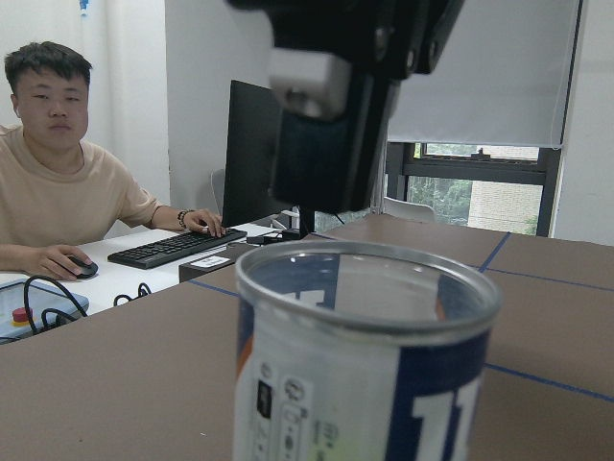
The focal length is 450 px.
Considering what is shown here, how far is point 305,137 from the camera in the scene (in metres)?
0.139

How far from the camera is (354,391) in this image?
0.145 m

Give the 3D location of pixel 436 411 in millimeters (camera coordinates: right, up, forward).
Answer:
(45, -63, 156)

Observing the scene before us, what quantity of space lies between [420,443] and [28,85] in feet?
3.969

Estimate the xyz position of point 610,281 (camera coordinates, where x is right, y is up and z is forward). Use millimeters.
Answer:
(555, -90, 811)

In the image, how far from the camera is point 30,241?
3.943ft

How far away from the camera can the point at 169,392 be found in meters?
0.432

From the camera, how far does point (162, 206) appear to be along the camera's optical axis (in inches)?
60.51

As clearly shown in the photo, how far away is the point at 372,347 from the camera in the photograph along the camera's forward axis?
0.361ft

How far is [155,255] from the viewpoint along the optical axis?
1.154m

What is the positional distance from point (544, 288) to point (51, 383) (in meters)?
0.738

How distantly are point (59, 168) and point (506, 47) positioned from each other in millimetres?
1942

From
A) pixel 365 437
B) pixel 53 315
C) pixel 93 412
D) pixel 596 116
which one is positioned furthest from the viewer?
pixel 596 116

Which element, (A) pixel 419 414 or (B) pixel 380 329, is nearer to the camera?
(B) pixel 380 329

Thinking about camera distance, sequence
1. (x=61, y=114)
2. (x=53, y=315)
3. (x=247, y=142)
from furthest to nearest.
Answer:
(x=61, y=114)
(x=247, y=142)
(x=53, y=315)

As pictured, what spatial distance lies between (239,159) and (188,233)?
1.555 feet

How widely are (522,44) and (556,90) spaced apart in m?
0.264

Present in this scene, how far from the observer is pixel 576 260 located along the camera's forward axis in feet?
3.107

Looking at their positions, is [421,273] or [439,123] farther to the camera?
[439,123]

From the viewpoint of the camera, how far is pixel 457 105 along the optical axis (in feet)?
7.258

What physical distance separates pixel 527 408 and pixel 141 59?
2.294 metres

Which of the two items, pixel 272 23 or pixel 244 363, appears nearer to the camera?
pixel 272 23

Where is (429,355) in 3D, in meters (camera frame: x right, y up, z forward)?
(0.032, -0.033, 0.118)
